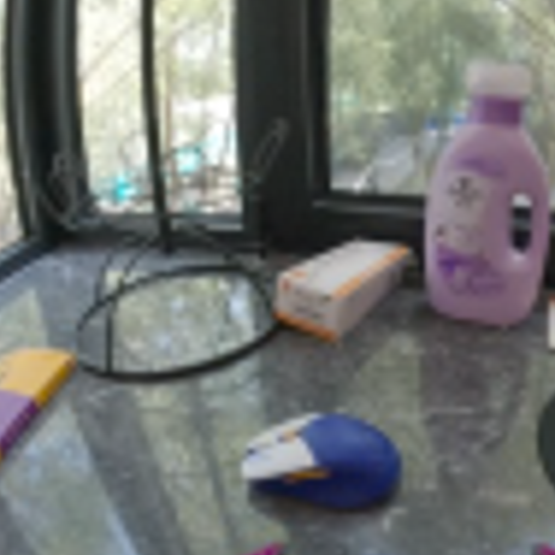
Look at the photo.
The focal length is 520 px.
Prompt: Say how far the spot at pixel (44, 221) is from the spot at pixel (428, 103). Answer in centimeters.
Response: 69.8 cm

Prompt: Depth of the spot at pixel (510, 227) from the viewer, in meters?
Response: 0.485 m

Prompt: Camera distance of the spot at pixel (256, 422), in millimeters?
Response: 408 mm

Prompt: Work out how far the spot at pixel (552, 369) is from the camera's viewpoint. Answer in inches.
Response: 16.8 in

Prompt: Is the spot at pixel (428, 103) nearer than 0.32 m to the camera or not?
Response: No

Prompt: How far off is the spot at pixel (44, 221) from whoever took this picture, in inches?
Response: 35.5 in

